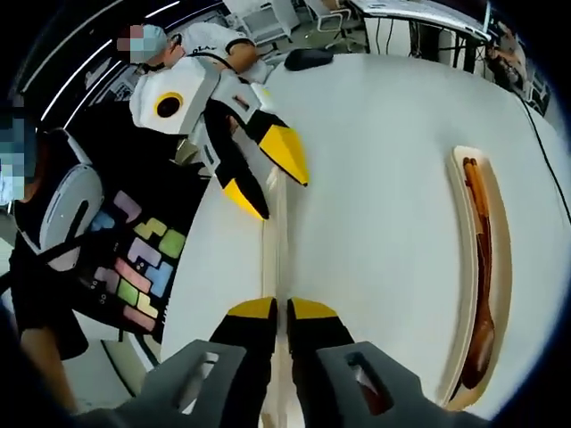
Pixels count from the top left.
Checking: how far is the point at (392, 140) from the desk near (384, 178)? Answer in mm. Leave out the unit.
52

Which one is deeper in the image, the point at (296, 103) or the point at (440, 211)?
point at (296, 103)

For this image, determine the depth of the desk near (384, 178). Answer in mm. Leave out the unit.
154

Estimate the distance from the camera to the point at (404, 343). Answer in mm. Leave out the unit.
96

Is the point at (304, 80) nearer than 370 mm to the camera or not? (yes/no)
yes

